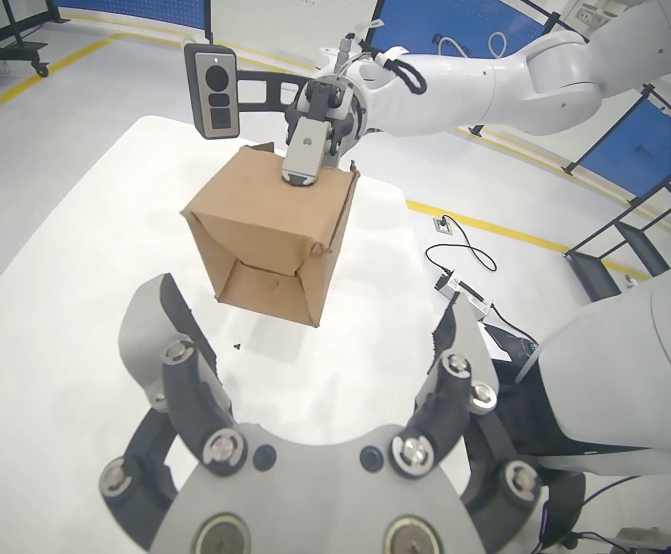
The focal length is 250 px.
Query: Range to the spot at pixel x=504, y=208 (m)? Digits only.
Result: 2.011
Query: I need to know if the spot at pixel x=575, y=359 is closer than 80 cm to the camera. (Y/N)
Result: Y
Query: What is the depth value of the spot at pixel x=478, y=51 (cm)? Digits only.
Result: 216.2
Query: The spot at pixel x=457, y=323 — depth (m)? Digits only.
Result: 0.097
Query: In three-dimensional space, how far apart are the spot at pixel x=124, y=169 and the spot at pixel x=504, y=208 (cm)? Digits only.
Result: 248.4
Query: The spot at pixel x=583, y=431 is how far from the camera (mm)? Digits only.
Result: 314
